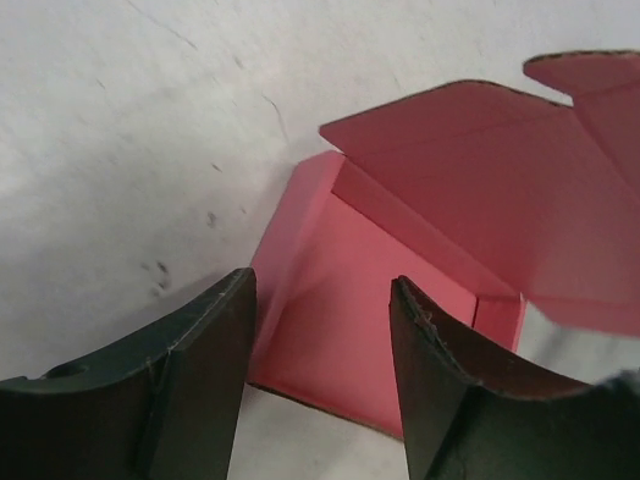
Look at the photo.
[INFO] the spot at pixel (x=261, y=205) distance from viewpoint (centimetres): 17
[INFO] foreground pick, the spot at pixel (x=154, y=15) vs the spot at pixel (x=434, y=257): spot at pixel (x=154, y=15)
[INFO] camera range to the spot at pixel (x=492, y=21) (centimetres): 26
[INFO] 3D distance between the spot at pixel (x=261, y=205) and the spot at pixel (x=434, y=257) (centimetres): 8
[INFO] the spot at pixel (x=97, y=337) camera range (centimetres): 14
[INFO] true distance the spot at pixel (x=154, y=15) to the spot at pixel (x=97, y=337) (centimetres): 10
[INFO] the spot at pixel (x=110, y=87) depth (from camera) (centimetres): 15
